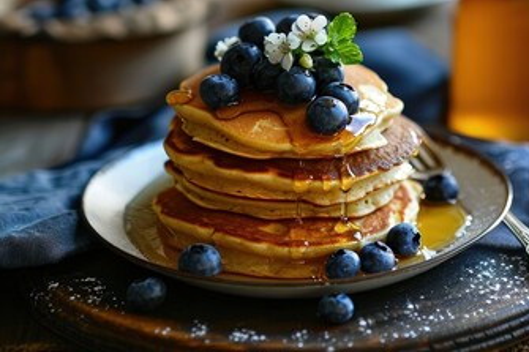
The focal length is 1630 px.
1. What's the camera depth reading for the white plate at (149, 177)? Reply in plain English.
0.747 metres.
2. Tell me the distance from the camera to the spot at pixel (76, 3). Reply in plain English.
0.937 metres or so.
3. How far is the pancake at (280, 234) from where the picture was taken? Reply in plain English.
Roughly 0.664 metres from the viewpoint.
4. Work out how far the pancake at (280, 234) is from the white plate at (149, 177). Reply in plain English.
Best guess: 0.110 metres.
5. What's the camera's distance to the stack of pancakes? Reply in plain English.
0.654 metres, roughly.
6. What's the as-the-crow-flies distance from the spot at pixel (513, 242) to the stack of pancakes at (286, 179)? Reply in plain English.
Somewhere around 0.110 metres.
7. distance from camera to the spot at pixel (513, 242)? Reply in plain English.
The camera is 0.703 metres from the spot at pixel (513, 242).
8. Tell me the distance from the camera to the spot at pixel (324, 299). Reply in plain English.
I'd say 0.642 metres.
